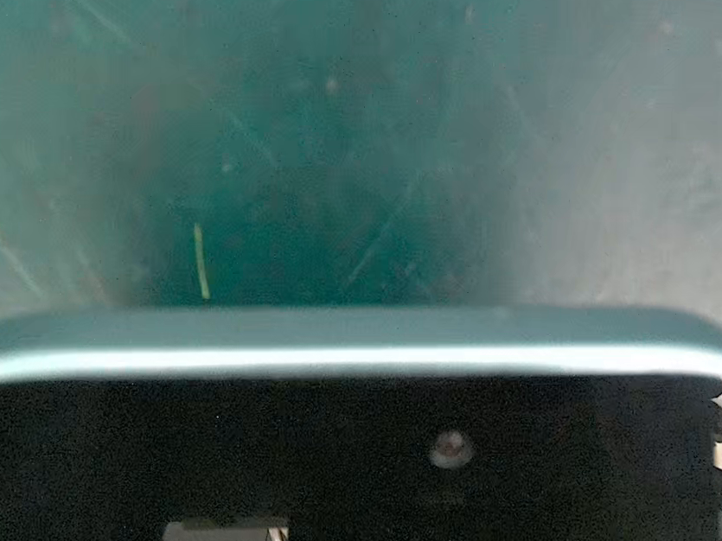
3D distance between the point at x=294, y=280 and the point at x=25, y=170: 1.4 inches.
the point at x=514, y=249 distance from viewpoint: 3.3 inches.
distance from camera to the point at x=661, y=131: 3.2 inches.
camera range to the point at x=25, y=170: 2.9 inches.
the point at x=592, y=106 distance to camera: 3.2 inches.
